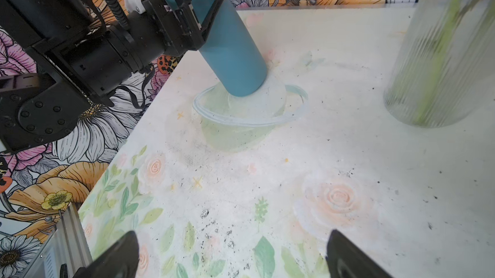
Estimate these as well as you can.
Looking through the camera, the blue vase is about 0.323 metres away.
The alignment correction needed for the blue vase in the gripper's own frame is 0.006 metres to the left and 0.052 metres up.
